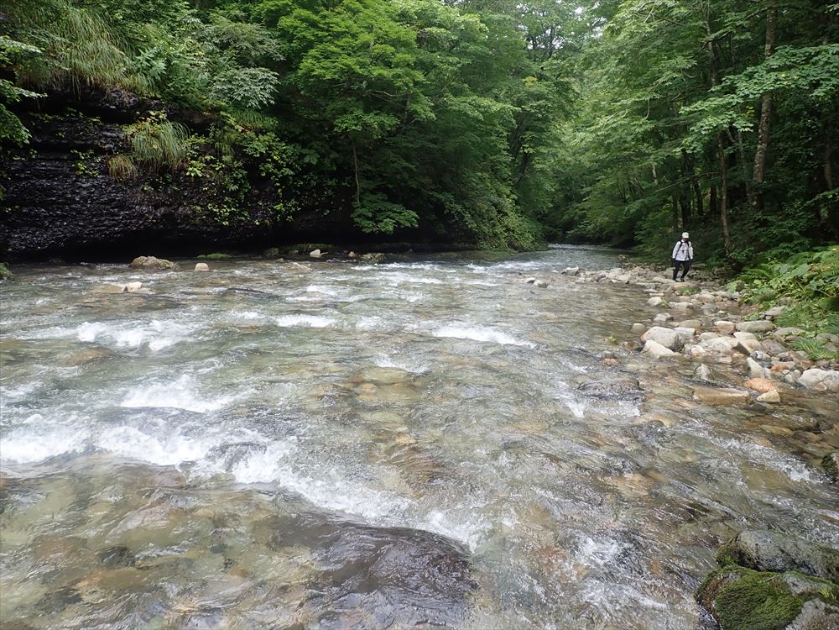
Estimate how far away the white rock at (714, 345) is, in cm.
574.2
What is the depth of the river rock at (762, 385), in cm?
466.6
